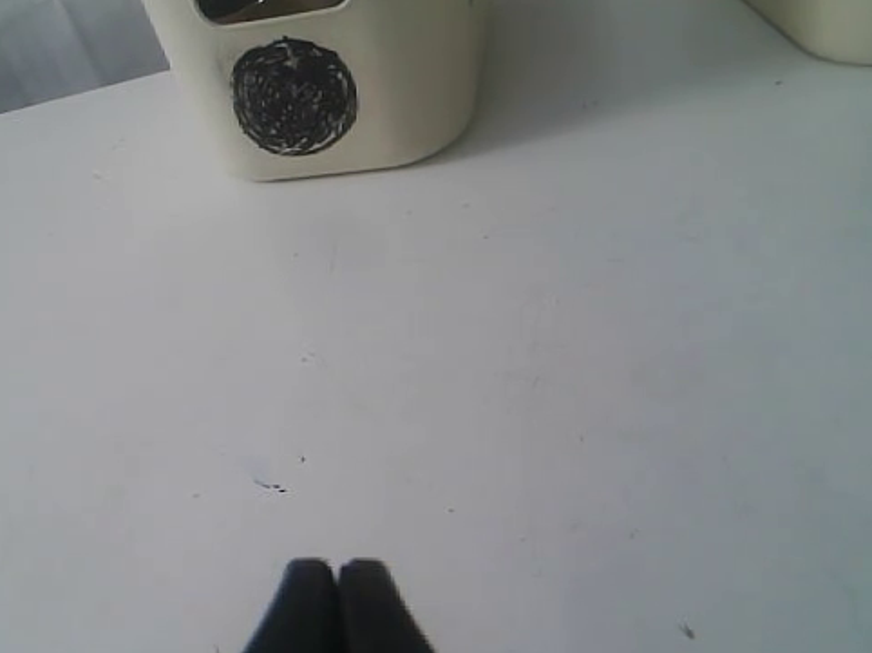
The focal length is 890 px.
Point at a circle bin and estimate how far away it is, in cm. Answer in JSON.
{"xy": [328, 82], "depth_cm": 44.8}
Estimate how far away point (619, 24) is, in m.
0.555
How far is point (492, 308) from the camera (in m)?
0.377
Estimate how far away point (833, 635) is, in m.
0.238
